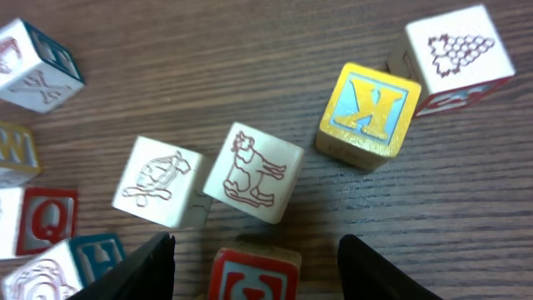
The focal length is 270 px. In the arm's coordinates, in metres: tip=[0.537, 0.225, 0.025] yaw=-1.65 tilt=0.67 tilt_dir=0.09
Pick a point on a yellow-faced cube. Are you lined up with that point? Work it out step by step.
Yellow-faced cube: pixel (369, 110)
Spot straight below the gripper: (263, 248)
Error right in the image ≈ 0.039 m
Error up in the image ≈ 0.048 m
Image right, in the arm's axes = (cos(yaw), sin(yaw)) = (cos(-1.65), sin(-1.65)) = (-0.079, -0.997)
Image up, in the arm's axes = (-sin(yaw), cos(yaw)) = (0.997, -0.079)
Move = error right × image right + error up × image up = 0.039 × (-0.079, -0.997) + 0.048 × (0.997, -0.079) = (0.045, -0.043) m
New position = tip + move = (0.537, 0.225) + (0.045, -0.043) = (0.582, 0.182) m
Length of the move = √(0.045² + (-0.043)²) = 0.062 m
Lined up (within 0.02 m)? 0.062 ≥ 0.02, so no
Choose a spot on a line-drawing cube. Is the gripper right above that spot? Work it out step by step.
Line-drawing cube: pixel (158, 181)
Spot straight below the gripper: (263, 248)
Error right in the image ≈ -0.041 m
Error up in the image ≈ 0.024 m
Image right, in the arm's axes = (cos(yaw), sin(yaw)) = (cos(-1.65), sin(-1.65)) = (-0.079, -0.997)
Image up, in the arm's axes = (-sin(yaw), cos(yaw)) = (0.997, -0.079)
Move = error right × image right + error up × image up = -0.041 × (-0.079, -0.997) + 0.024 × (0.997, -0.079) = (0.027, 0.039) m
New position = tip + move = (0.537, 0.225) + (0.027, 0.039) = (0.564, 0.264) m
Length of the move = √(0.027² + 0.039²) = 0.047 m
Lined up (within 0.02 m)? 0.047 ≥ 0.02, so no
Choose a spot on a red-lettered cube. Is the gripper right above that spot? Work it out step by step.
Red-lettered cube: pixel (252, 279)
Spot straight below the gripper: (263, 248)
Error right in the image ≈ -0.003 m
Error up in the image ≈ -0.010 m
Image right, in the arm's axes = (cos(yaw), sin(yaw)) = (cos(-1.65), sin(-1.65)) = (-0.079, -0.997)
Image up, in the arm's axes = (-sin(yaw), cos(yaw)) = (0.997, -0.079)
Move = error right × image right + error up × image up = -0.003 × (-0.079, -0.997) + (-0.010) × (0.997, -0.079) = (-0.010, 0.004) m
New position = tip + move = (0.537, 0.225) + (-0.010, 0.004) = (0.527, 0.229) m
Length of the move = √((-0.010)² + 0.004²) = 0.011 m
Lined up (within 0.02 m)? 0.011 < 0.02, so yes
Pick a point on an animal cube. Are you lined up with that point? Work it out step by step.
Animal cube: pixel (252, 173)
Spot straight below the gripper: (263, 248)
Error right in the image ≈ -0.004 m
Error up in the image ≈ 0.026 m
Image right, in the arm's axes = (cos(yaw), sin(yaw)) = (cos(-1.65), sin(-1.65)) = (-0.079, -0.997)
Image up, in the arm's axes = (-sin(yaw), cos(yaw)) = (0.997, -0.079)
Move = error right × image right + error up × image up = -0.004 × (-0.079, -0.997) + 0.026 × (0.997, -0.079) = (0.026, 0.002) m
New position = tip + move = (0.537, 0.225) + (0.026, 0.002) = (0.563, 0.227) m
Length of the move = √(0.026² + 0.002²) = 0.026 m
Lined up (within 0.02 m)? 0.026 ≥ 0.02, so no
